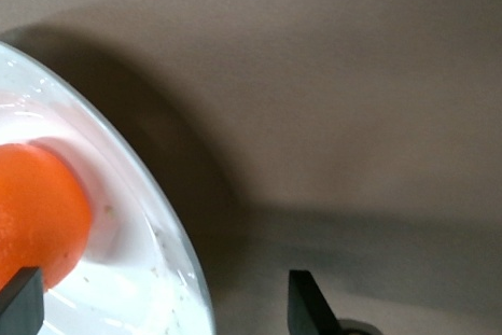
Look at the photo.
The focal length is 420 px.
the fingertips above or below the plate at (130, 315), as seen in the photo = Above.
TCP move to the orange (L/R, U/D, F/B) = Left: 0.07m, up: 0.02m, forward: 0.01m.
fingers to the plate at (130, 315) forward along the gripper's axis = 0.06m.
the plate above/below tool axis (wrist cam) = Down: 0.05m.
